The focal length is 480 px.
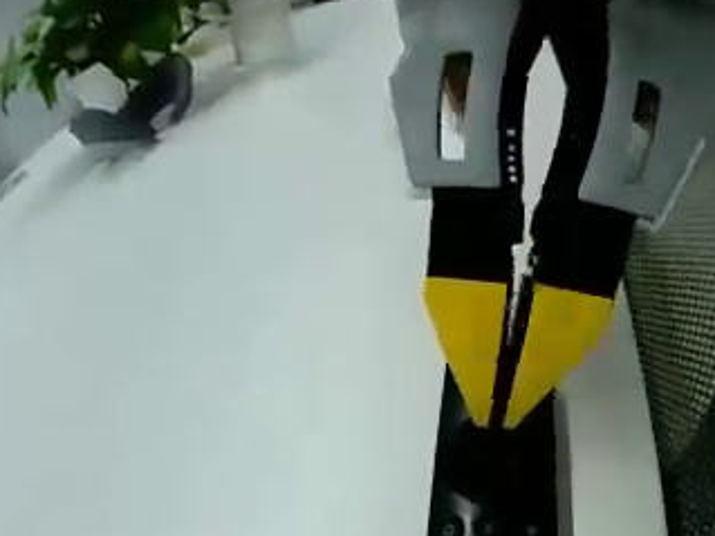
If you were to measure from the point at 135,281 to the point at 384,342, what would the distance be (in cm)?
19.3

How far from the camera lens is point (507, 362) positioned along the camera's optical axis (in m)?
0.13

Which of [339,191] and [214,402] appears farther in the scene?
[339,191]

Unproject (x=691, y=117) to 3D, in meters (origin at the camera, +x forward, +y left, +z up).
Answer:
(0.092, -0.076, 0.043)

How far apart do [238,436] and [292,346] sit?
47 mm

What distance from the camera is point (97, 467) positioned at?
189mm

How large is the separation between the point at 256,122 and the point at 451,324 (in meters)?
0.41

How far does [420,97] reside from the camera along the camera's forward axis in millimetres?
113

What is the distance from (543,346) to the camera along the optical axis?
0.393 ft

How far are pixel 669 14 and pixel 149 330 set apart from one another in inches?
10.48

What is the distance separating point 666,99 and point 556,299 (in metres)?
0.06

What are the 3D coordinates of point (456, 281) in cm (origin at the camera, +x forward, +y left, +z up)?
(12.1, -2.5, -0.3)

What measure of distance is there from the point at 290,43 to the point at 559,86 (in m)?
0.42

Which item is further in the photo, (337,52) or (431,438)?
(337,52)

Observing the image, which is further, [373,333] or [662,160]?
[373,333]

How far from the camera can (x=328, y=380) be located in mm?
190

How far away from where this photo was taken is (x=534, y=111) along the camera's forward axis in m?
0.36

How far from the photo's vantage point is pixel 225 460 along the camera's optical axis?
0.17m

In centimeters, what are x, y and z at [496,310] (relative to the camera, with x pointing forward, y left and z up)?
(12.0, -3.6, -1.1)

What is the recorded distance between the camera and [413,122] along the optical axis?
0.12 metres

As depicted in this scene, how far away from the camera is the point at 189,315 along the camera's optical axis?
25.0 centimetres

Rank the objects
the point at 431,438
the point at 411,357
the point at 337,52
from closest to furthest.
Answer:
the point at 431,438
the point at 411,357
the point at 337,52

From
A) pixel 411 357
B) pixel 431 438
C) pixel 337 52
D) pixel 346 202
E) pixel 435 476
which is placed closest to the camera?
pixel 435 476
